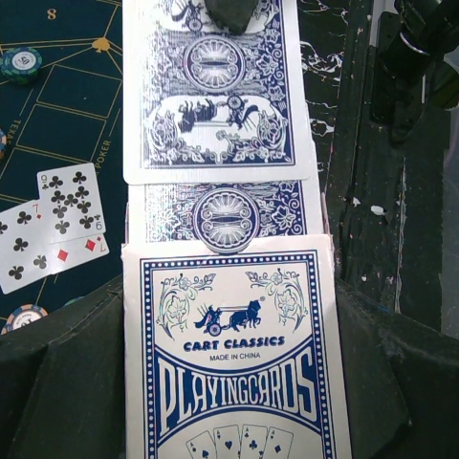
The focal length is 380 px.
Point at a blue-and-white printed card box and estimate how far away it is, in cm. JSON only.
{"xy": [234, 354], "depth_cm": 10.9}
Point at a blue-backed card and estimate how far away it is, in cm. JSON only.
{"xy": [217, 110], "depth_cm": 13.0}
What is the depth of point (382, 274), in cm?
44.2
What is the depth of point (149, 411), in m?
0.088
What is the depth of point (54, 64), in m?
0.471
